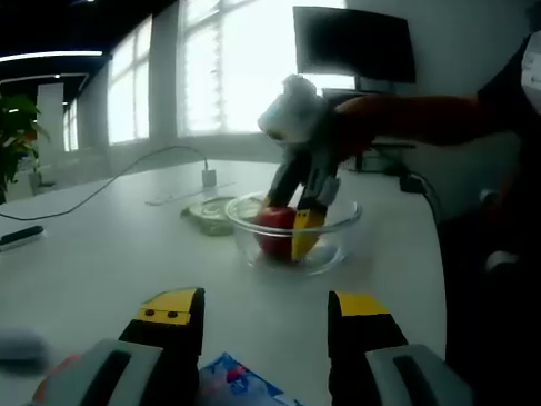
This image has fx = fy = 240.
**Depth-wise, the surface at 421,92 or the surface at 424,106: which comes first?
1) the surface at 421,92
2) the surface at 424,106**
2

**Depth-wise, the surface at 96,61 or the surface at 188,209: which comes first?
1) the surface at 96,61
2) the surface at 188,209**
2

**Depth-wise, the surface at 248,63 or the surface at 73,116: which comes first?
1) the surface at 73,116
2) the surface at 248,63**
2

**Tell me if the surface at 137,295 is beyond 11 inches from the camera.
1) Yes
2) No**
2

**Say how far the surface at 424,106 is from the surface at 96,61.
1) 352 inches
2) 218 inches
3) 568 inches
4) 918 inches**
2

